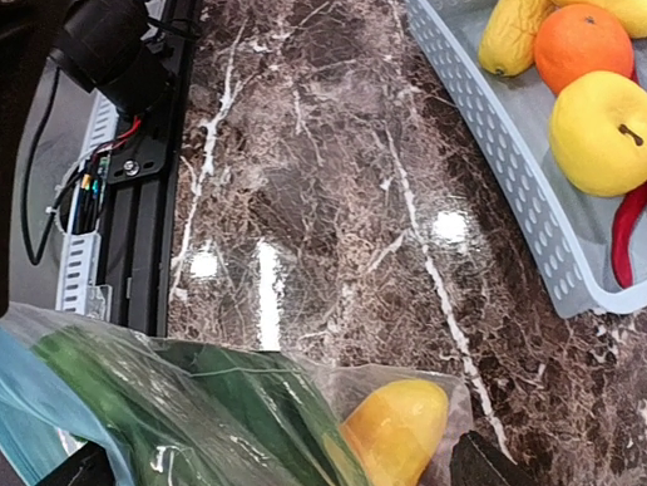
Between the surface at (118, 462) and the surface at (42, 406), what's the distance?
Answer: About 1.1 inches.
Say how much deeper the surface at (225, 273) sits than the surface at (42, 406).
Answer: About 9.8 inches.
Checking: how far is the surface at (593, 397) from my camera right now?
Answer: About 8.6 inches.
